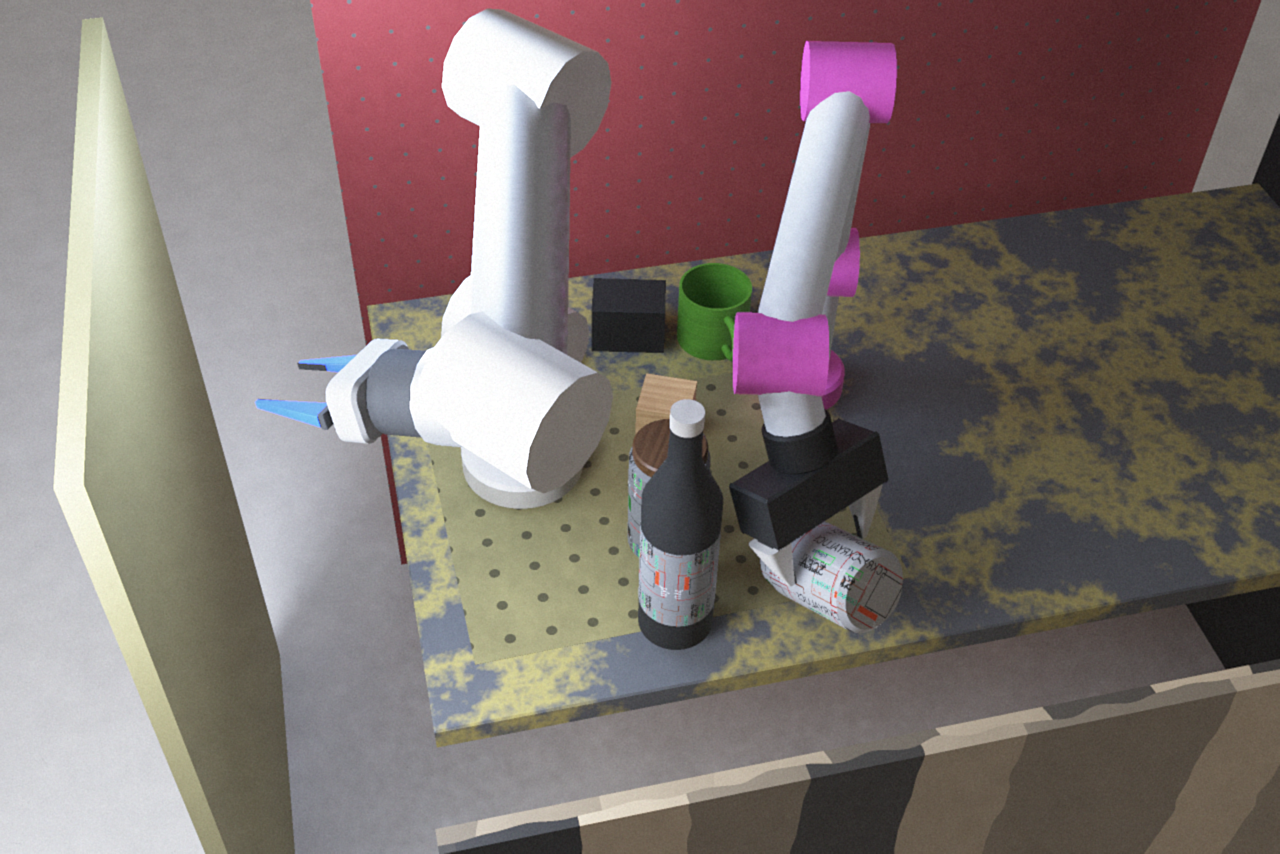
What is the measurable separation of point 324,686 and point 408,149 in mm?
874

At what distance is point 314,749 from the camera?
7.036 feet

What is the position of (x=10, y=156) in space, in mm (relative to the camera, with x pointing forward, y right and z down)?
(3156, -1379, -592)

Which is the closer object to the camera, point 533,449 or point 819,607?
point 533,449

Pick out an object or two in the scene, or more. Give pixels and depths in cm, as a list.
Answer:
- bottle [680,538]: 131.4 cm
- jar [842,578]: 135.0 cm

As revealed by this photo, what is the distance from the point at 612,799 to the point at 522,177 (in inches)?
19.62

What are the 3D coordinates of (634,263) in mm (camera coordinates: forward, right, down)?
(2040, -8, -232)

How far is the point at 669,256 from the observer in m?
2.046

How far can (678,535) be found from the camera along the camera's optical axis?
1.311 metres

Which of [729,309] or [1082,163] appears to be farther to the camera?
[1082,163]

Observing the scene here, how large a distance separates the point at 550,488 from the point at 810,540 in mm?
387

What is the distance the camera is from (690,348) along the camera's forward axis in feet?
5.683

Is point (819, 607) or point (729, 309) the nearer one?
point (819, 607)

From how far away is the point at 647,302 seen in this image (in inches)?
67.12

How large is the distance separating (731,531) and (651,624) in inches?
6.78

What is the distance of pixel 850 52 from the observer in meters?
1.337

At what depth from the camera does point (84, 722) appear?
2.169 metres

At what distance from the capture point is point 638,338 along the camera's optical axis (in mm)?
1723
